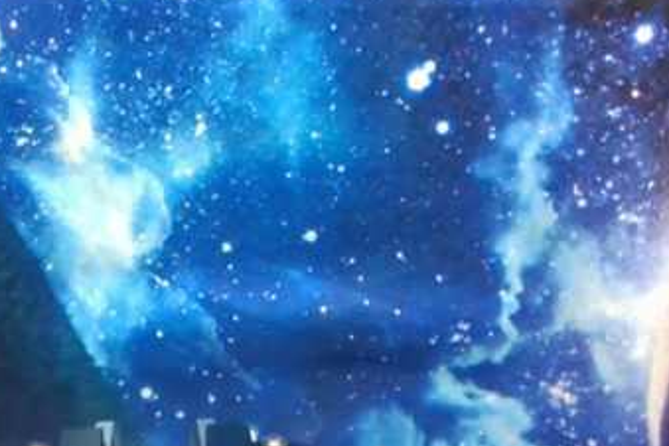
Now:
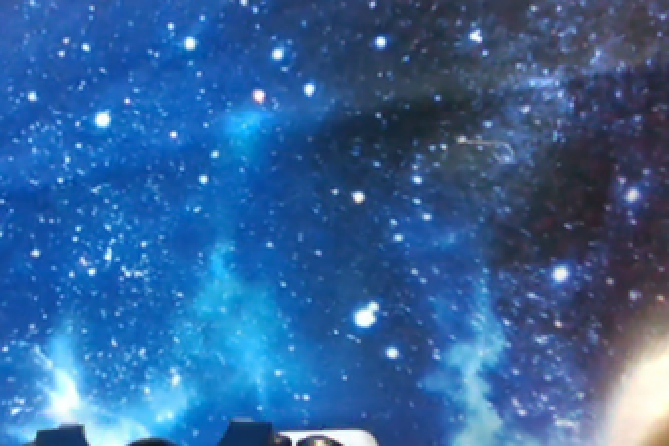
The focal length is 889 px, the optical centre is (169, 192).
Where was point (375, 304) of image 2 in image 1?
[432, 65]
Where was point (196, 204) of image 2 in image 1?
out of view
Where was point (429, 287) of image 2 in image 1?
[493, 48]
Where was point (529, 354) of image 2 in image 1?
[599, 130]
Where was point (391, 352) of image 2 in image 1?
[442, 126]
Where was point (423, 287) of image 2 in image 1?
[487, 48]
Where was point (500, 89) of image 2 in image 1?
out of view
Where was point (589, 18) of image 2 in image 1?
out of view
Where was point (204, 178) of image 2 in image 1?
out of view
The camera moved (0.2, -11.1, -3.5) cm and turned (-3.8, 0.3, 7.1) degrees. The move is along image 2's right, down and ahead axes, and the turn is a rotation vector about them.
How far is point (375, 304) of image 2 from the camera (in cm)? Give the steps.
In image 1: (432, 65)
Lens distortion: small
Corrected for the turn = (432, 65) rotated by (3.8, -0.3, -7.1) degrees = (409, -27)
Parallax in y = -27 - 304 = -331 px
Pixels from centre = -27 - 192 = -219 px
Depth = (focal length * move down - pixels from centre * move ahead) / parallax = (889 * (-11.1) - (-219) * (-3.5)) / (-331) = (-9867.9 - 766.5) / (-331) = -10634.4 / (-331) = 32.1 cm
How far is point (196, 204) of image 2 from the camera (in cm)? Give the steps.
In image 1: out of view, so can't triangulate
Depth by eye ≈ 30.6 cm
